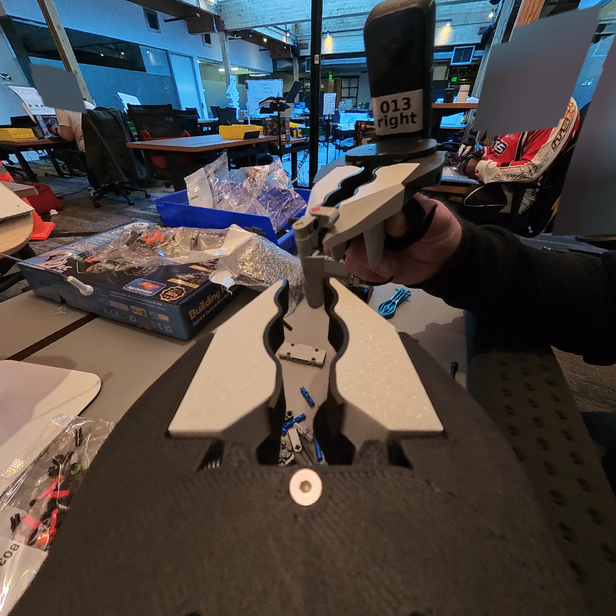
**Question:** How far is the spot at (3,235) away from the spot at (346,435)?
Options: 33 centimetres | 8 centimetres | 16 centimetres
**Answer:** 33 centimetres

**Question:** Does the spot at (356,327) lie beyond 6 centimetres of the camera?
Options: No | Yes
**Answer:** Yes

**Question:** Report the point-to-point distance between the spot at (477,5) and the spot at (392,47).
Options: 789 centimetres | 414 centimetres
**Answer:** 789 centimetres

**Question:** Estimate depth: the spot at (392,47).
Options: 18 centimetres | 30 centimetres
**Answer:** 18 centimetres

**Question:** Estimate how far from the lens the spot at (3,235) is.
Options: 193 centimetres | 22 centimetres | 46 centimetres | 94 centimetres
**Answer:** 22 centimetres

